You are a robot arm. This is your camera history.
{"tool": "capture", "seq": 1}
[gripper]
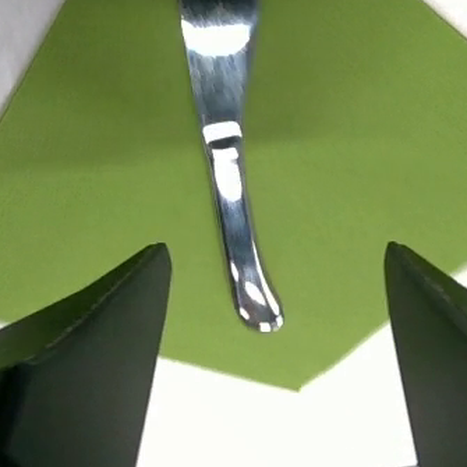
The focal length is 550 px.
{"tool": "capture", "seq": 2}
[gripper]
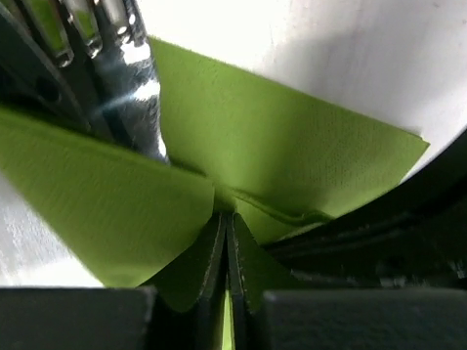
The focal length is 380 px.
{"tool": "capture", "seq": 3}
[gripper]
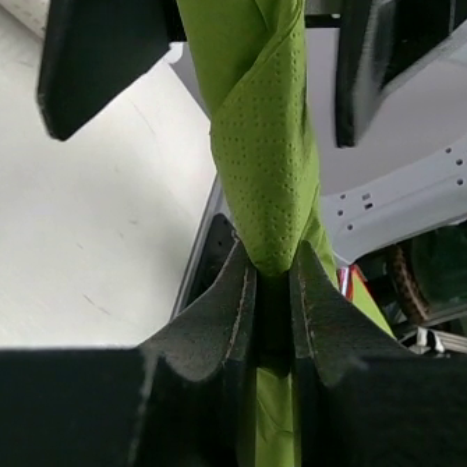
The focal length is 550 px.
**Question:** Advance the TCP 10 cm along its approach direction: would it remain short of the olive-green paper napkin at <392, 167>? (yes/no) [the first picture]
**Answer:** no

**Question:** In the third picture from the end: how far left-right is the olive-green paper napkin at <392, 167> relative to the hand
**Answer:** 4.3 cm right

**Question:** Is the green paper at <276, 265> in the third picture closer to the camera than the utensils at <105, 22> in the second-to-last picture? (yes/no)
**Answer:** no

